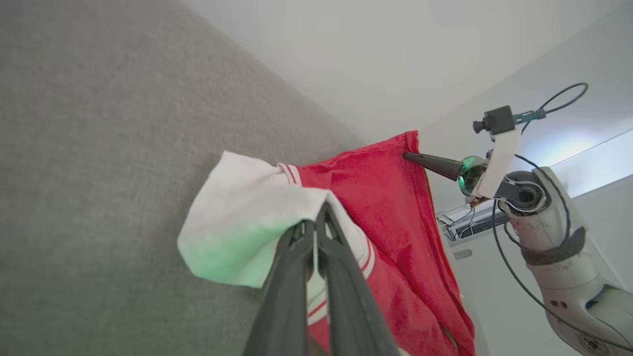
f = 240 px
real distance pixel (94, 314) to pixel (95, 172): 6.5 cm.
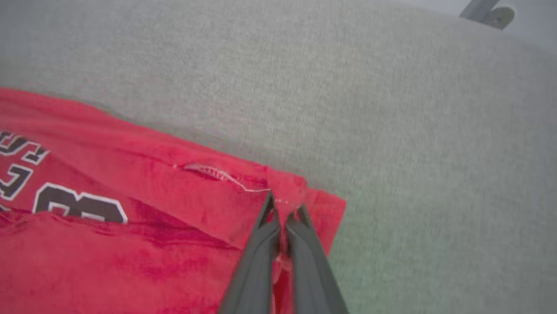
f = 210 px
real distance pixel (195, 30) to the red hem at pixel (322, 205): 19.2 cm.
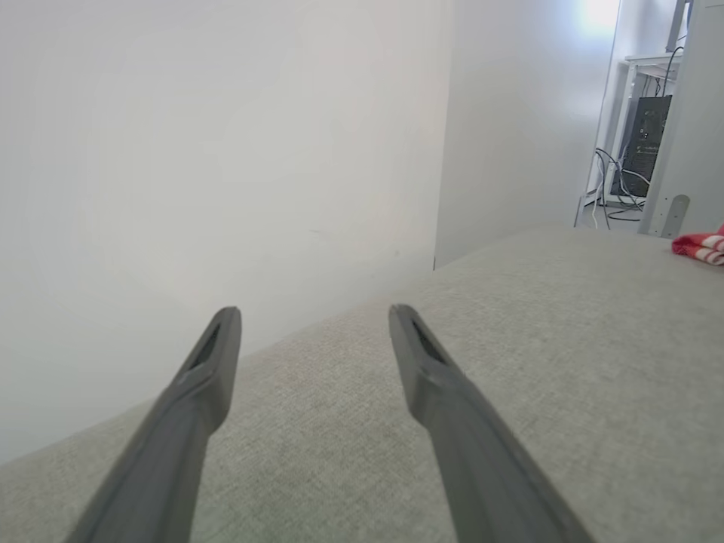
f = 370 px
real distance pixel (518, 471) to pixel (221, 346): 6.3 cm.
